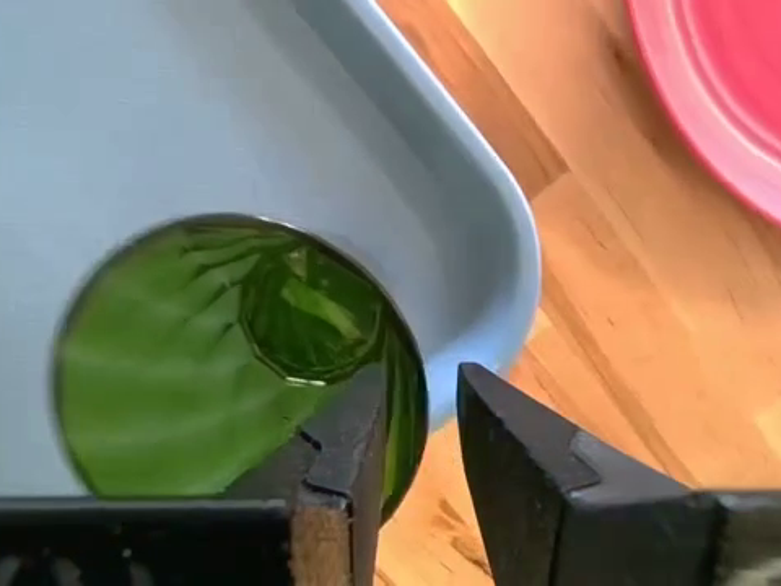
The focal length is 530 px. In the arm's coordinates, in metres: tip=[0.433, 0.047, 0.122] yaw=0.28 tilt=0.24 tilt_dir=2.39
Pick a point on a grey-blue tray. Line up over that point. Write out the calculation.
Grey-blue tray: at (90, 132)
Spot straight below the gripper: (435, 293)
Offset right in the image ≈ -0.150 m
Offset up in the image ≈ 0.068 m
Image right, in the arm's axes = (cos(yaw), sin(yaw)) = (cos(0.28), sin(0.28)) = (0.961, 0.276)
Image up, in the arm's axes = (-sin(yaw), cos(yaw)) = (-0.276, 0.961)
Move = offset right × image right + offset up × image up = -0.150 × (0.961, 0.276) + 0.068 × (-0.276, 0.961) = (-0.163, 0.024) m
Target = tip + move = (0.433, 0.047) + (-0.163, 0.024) = (0.270, 0.071) m
Distance to move = √((-0.163)² + 0.024²) = 0.165 m
Lined up before moving (within 0.02 m)? 0.165 ≥ 0.02, so no
